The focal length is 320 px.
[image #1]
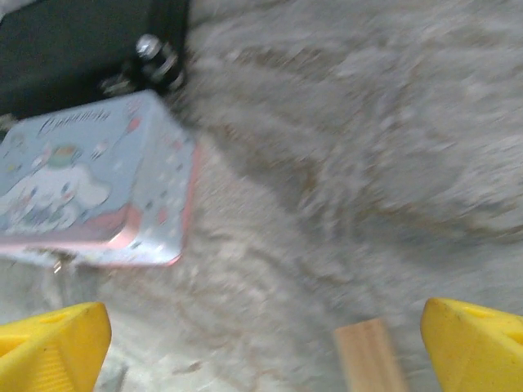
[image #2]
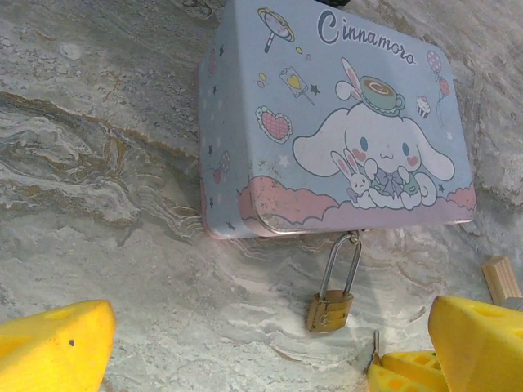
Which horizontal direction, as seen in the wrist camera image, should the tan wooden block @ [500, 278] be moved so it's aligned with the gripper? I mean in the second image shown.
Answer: left
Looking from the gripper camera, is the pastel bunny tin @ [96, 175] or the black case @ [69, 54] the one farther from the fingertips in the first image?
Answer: the black case
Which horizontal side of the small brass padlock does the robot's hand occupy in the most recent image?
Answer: left
